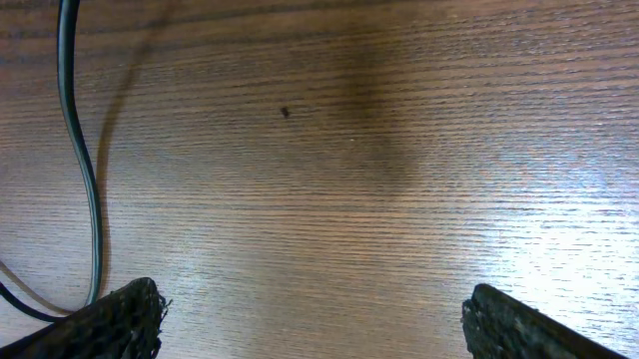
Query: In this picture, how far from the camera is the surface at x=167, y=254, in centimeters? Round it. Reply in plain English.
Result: Looking through the camera, the surface at x=167, y=254 is about 17cm away.
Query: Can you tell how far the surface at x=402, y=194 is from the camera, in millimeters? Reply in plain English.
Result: Looking through the camera, the surface at x=402, y=194 is about 129mm away.
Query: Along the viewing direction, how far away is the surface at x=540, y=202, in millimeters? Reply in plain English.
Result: The distance from the camera to the surface at x=540, y=202 is 119mm.
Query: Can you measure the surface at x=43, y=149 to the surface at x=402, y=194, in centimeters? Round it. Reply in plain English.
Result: The segment joining the surface at x=43, y=149 and the surface at x=402, y=194 has a length of 18cm.
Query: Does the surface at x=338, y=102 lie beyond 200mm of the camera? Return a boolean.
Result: false
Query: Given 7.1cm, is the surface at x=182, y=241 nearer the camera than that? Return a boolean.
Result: false
